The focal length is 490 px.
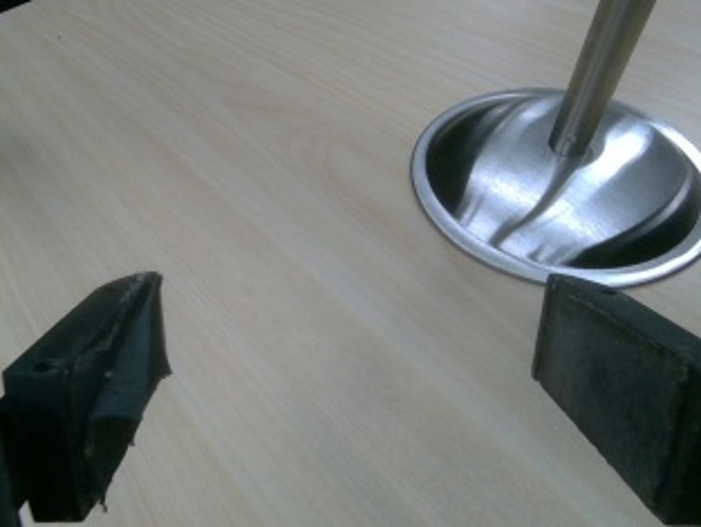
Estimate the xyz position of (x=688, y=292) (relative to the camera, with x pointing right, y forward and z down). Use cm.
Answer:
(14.2, 21.9, 1.2)

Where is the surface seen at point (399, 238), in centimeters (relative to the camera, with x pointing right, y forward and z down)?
(2.3, 24.0, -1.2)

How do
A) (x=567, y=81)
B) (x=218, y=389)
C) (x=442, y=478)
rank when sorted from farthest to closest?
(x=567, y=81)
(x=218, y=389)
(x=442, y=478)

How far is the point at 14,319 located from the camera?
218 millimetres

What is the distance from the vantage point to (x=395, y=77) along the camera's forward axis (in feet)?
1.049

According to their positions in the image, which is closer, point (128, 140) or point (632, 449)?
point (632, 449)

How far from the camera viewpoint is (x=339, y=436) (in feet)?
0.606

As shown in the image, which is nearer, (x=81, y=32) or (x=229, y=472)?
(x=229, y=472)

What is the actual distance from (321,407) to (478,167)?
15.0 centimetres

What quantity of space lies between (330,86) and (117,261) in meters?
0.175

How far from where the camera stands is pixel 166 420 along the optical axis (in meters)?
0.189

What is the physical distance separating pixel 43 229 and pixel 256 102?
0.150 m

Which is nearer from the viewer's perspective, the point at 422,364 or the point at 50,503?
the point at 50,503

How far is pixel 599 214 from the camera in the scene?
0.243m

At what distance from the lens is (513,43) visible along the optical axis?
33.9 cm

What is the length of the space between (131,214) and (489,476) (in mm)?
213

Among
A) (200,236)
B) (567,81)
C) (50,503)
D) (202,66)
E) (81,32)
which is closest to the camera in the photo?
(50,503)

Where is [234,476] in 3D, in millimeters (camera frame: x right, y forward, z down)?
(-43, 176, 79)

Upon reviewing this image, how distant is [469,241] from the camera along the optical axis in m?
0.234

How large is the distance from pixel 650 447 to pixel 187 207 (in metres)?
0.233

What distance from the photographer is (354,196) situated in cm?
25.8

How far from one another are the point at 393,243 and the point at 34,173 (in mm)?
221

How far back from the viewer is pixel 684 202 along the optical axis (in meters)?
0.245
